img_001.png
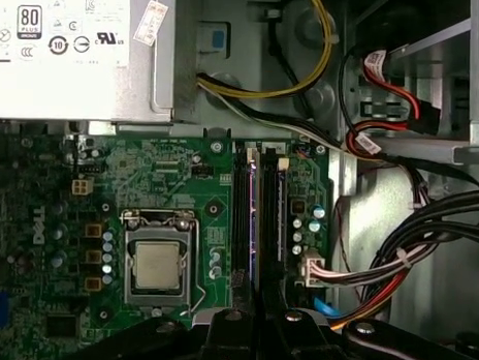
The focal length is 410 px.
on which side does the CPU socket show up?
left
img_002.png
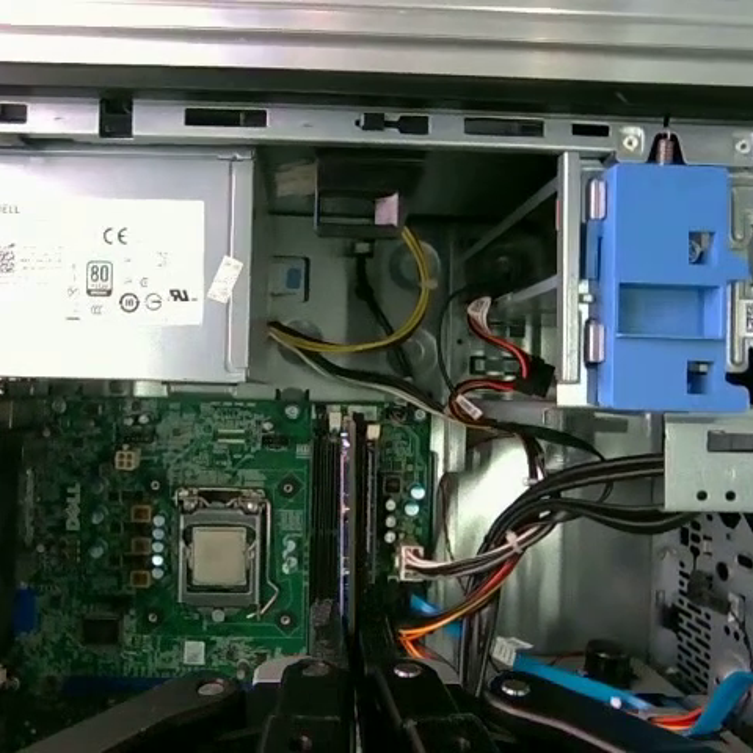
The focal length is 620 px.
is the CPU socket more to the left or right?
left
